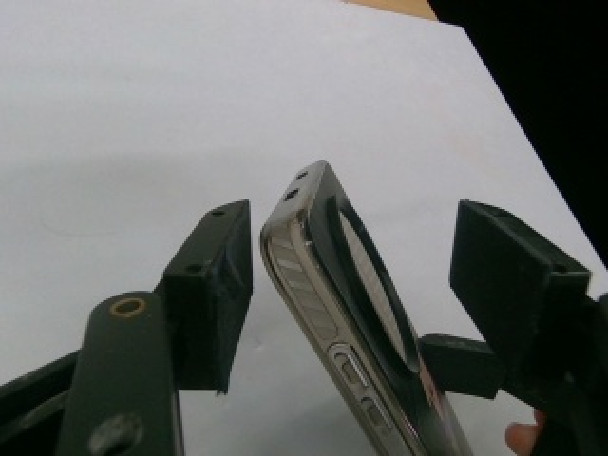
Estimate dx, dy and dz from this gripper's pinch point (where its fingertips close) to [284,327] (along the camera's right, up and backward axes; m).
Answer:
(-0.022, -0.049, -0.100)

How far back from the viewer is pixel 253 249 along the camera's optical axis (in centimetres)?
22.3

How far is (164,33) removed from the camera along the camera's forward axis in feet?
0.823

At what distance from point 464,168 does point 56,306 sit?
1.060 ft

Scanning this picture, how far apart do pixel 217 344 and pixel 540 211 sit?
1.357ft

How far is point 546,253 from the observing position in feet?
0.245

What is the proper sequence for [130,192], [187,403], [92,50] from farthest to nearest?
[92,50], [130,192], [187,403]

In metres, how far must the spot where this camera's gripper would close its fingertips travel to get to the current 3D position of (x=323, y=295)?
0.028

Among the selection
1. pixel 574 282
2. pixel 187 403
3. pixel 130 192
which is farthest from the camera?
pixel 130 192

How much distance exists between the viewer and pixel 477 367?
174 mm

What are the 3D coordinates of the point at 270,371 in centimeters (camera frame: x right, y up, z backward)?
(-1.6, -6.9, -19.8)

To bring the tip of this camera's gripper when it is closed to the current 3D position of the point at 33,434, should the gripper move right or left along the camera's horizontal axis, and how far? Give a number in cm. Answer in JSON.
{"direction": "left", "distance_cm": 5.0}

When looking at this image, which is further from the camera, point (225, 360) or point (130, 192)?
point (130, 192)

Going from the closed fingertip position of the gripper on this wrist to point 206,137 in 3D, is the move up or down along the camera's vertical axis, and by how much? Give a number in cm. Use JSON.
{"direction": "up", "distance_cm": 5.3}

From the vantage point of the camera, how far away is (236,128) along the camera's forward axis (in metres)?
0.250

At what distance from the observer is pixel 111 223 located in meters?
0.189

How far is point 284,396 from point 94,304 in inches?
3.72

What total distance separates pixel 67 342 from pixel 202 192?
9.4 centimetres

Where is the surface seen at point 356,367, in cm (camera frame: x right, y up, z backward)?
(1.1, -3.1, -9.0)

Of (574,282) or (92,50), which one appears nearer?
(574,282)

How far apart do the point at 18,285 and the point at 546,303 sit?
0.178 m

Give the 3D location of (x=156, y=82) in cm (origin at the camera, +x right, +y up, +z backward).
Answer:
(-8.3, 8.2, -23.4)

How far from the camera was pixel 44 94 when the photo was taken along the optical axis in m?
0.198

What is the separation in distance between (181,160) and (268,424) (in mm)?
139

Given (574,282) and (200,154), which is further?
(200,154)

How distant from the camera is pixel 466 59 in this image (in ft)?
1.501

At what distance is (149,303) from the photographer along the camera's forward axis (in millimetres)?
70
